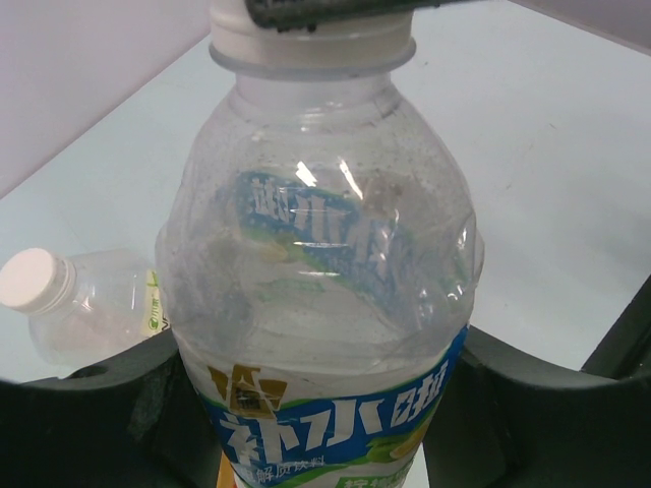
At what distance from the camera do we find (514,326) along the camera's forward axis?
398mm

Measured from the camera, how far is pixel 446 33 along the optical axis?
57.5 cm

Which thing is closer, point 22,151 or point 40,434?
point 40,434

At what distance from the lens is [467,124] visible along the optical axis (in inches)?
19.82

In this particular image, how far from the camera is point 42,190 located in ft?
1.86

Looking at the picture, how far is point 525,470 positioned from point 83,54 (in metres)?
0.68

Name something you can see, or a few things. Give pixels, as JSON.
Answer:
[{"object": "blue-labelled bottle", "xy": [315, 254]}]

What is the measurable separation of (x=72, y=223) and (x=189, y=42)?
34.2cm

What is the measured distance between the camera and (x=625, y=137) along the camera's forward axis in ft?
1.52

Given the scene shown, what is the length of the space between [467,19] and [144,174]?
517 millimetres

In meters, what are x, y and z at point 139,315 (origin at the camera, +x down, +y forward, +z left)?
(0.049, 0.285, 0.137)

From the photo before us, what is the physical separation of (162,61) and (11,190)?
29.7 cm

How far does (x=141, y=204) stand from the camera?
0.53 m

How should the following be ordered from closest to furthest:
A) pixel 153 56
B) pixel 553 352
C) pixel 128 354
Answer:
pixel 128 354, pixel 553 352, pixel 153 56

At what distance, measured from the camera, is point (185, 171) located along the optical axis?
0.53 metres

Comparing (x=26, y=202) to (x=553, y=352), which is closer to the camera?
(x=553, y=352)

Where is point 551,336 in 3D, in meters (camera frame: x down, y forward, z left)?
(0.088, 0.390, -0.220)

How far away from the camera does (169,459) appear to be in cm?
7.8
